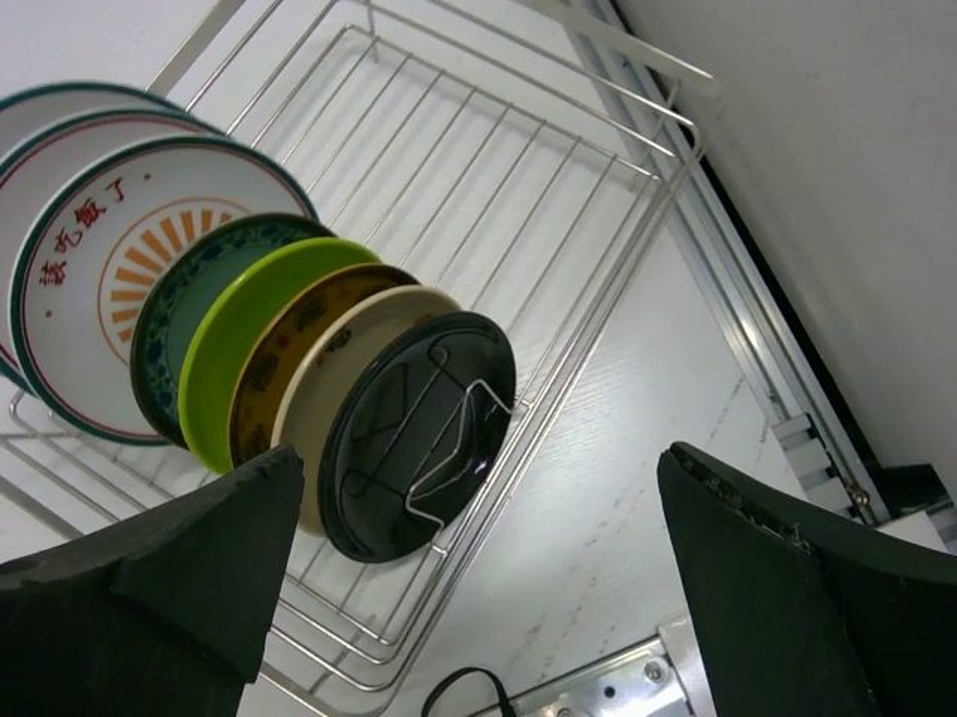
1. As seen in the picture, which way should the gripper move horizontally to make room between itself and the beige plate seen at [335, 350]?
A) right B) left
A
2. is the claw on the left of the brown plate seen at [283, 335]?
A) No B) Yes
A
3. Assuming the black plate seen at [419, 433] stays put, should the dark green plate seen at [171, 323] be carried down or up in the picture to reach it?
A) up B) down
B
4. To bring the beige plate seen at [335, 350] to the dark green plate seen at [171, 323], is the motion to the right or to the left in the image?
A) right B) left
B
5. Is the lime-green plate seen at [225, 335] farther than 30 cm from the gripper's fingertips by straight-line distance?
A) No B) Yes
A
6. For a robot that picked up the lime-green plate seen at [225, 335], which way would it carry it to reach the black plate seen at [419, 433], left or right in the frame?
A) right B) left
A
